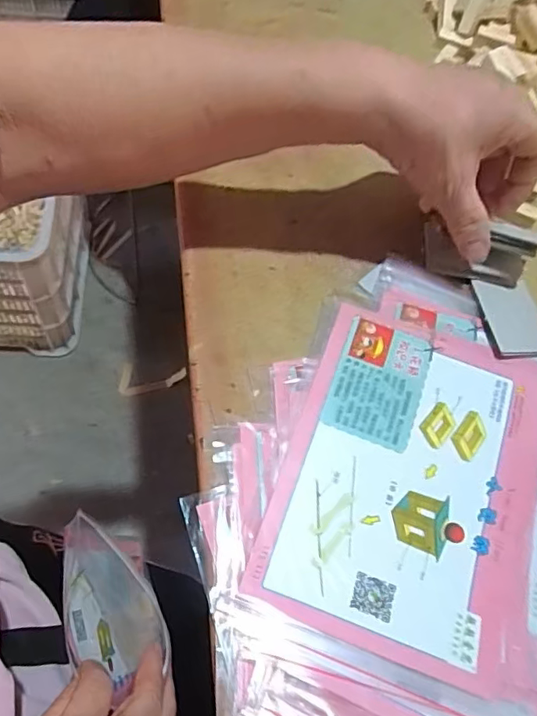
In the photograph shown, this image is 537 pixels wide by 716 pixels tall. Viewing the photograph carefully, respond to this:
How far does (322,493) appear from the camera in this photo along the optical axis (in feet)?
1.053

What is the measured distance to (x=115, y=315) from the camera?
4.083 ft

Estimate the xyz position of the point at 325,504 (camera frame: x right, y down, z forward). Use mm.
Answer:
(33, 88, 317)

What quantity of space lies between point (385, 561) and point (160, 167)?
265 millimetres

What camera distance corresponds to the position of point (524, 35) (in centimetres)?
53.5

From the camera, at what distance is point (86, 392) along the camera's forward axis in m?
1.154

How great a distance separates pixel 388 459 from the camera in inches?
13.41

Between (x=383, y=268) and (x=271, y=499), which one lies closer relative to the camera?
(x=271, y=499)

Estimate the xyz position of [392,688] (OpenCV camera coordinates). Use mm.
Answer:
(65, 171, 263)

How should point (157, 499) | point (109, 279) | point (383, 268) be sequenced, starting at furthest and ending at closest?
1. point (109, 279)
2. point (157, 499)
3. point (383, 268)

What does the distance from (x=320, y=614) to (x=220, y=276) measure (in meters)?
0.234

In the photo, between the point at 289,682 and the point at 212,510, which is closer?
the point at 289,682

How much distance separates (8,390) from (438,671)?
107.4 centimetres

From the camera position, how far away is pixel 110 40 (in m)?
0.301

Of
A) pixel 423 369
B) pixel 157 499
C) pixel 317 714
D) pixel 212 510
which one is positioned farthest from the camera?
pixel 157 499

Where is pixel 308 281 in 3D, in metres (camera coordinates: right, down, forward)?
(0.025, -0.049, 0.407)

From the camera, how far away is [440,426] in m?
0.359

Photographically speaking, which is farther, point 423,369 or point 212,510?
point 423,369

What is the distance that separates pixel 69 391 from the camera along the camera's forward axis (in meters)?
1.149

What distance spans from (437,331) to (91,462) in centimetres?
86.2

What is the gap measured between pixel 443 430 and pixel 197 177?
0.252 metres

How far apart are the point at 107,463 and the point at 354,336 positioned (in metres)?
0.830

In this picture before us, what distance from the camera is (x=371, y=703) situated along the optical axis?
0.256 m
